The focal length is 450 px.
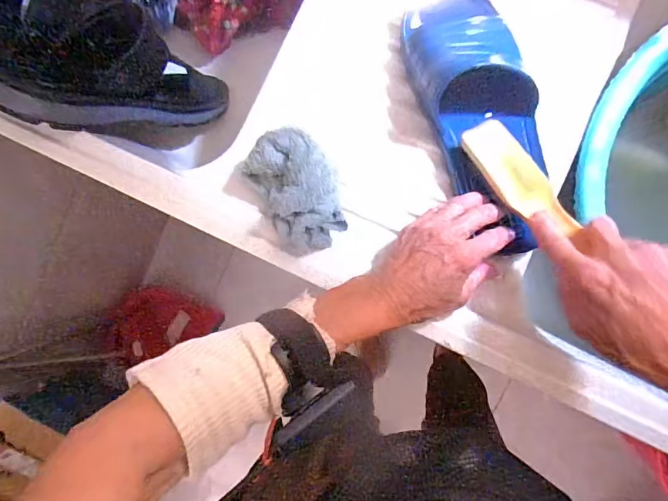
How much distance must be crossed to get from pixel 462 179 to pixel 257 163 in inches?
7.43

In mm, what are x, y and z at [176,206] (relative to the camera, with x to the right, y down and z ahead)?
(-147, -41, 411)

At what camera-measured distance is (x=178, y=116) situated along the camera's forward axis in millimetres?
532

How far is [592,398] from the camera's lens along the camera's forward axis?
0.37 metres

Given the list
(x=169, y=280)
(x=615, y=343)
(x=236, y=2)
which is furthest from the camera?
(x=169, y=280)

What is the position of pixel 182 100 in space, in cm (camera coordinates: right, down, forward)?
(-18.3, -18.0, 53.0)

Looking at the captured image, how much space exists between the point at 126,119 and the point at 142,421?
363mm

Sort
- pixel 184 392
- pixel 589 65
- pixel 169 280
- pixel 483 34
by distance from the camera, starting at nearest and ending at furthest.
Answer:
pixel 184 392 → pixel 483 34 → pixel 589 65 → pixel 169 280

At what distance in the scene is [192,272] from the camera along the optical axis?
2.651ft

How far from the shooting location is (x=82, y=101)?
17.61 inches

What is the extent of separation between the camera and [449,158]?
416 mm

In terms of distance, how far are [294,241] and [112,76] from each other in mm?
288

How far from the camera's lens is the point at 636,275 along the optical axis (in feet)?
0.92

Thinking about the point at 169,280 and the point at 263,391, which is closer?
the point at 263,391

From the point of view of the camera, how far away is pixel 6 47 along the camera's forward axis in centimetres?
43.2

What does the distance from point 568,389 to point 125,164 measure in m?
0.44

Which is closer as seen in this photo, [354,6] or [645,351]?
[645,351]

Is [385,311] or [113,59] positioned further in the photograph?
[113,59]

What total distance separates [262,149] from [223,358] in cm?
19.3

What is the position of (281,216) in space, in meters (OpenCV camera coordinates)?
(-0.045, -0.029, 0.380)

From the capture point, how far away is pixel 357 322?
33.5cm

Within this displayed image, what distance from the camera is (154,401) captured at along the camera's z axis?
253 millimetres

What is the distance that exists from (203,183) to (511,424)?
3.508 ft
